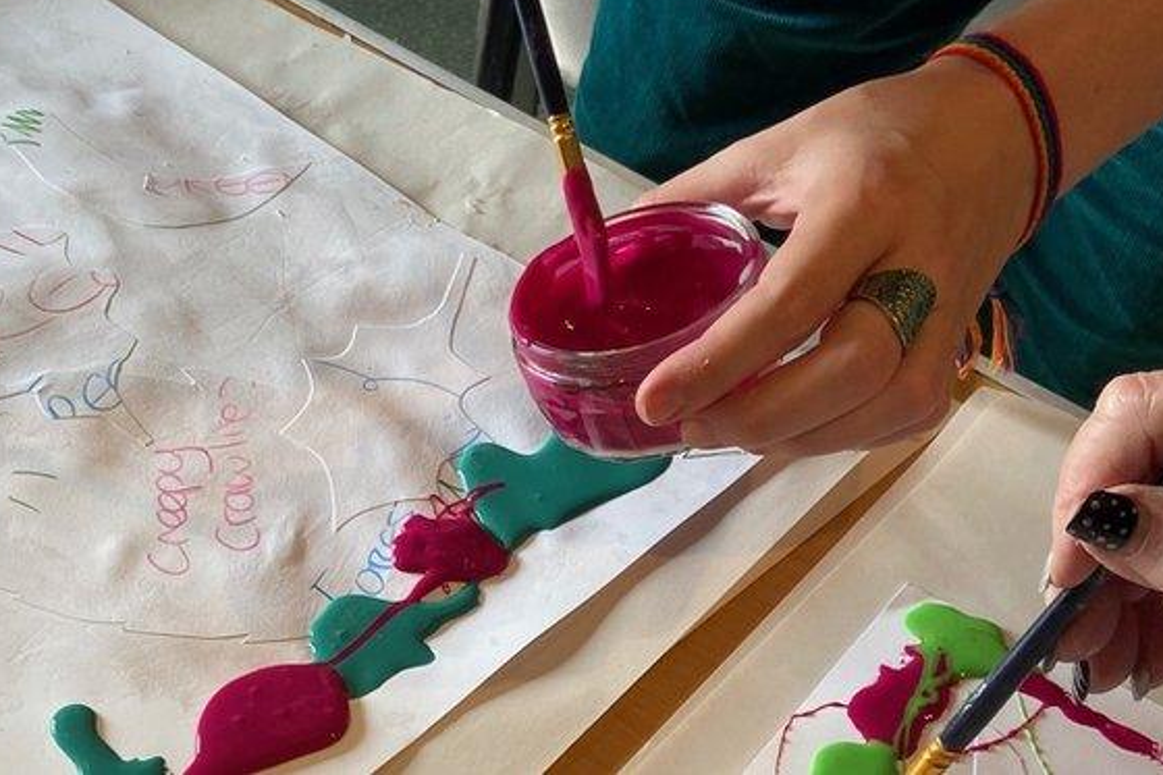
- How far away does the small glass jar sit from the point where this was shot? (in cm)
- 81.5 centimeters
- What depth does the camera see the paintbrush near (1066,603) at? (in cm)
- 76.5 centimeters
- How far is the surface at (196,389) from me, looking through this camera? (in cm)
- 90.2 centimeters
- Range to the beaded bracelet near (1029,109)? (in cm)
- 85.1 centimeters
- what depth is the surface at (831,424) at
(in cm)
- 81.0 centimeters
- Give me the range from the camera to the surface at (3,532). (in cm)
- 85.7 centimeters
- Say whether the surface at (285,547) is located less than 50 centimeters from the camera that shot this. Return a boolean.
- False
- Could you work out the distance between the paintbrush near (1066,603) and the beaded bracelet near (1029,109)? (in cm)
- 16.6 centimeters
